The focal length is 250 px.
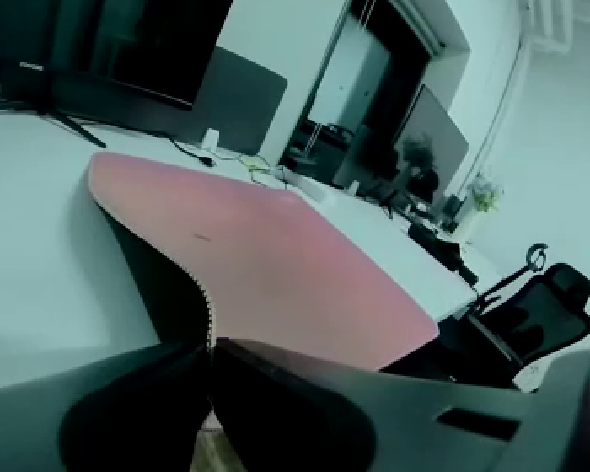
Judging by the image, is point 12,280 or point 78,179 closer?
point 12,280

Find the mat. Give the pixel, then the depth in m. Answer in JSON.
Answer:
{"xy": [292, 253], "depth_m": 0.350}

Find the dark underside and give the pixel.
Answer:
(157, 277)

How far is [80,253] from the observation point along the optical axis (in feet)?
0.537

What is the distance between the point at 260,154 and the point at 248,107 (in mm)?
384

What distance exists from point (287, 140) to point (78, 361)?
1.088m

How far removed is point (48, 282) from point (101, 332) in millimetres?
61

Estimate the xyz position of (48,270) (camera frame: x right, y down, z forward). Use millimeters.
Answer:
(-182, 31, 132)

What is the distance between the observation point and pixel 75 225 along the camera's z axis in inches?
7.18

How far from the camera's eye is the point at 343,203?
87.0 centimetres

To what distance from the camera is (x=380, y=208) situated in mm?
1177

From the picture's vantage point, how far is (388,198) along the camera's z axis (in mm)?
1261

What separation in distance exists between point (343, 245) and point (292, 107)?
74.9cm

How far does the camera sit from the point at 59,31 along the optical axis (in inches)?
8.93

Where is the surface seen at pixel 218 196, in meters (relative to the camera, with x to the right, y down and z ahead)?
(-0.119, -0.063, 0.387)

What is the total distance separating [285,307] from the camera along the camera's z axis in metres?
0.239

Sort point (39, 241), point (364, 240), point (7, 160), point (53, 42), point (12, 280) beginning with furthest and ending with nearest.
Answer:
point (364, 240) → point (53, 42) → point (7, 160) → point (39, 241) → point (12, 280)

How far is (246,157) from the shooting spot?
2.410ft

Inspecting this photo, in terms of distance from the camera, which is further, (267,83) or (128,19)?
(267,83)
